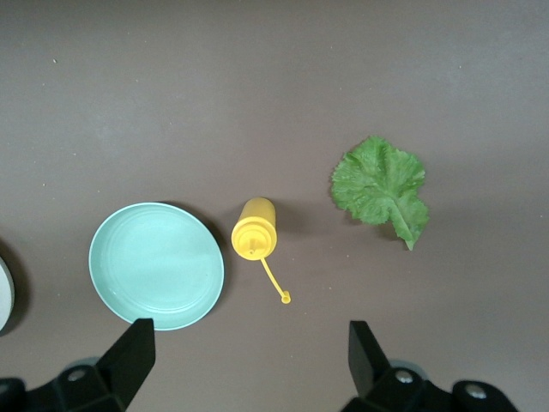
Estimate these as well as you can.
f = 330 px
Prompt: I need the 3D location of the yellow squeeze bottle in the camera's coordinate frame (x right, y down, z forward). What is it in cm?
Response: (-2.2, 2.5, 33.4)

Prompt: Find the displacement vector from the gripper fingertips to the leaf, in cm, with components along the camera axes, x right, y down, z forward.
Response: (15.2, -10.0, 29.4)

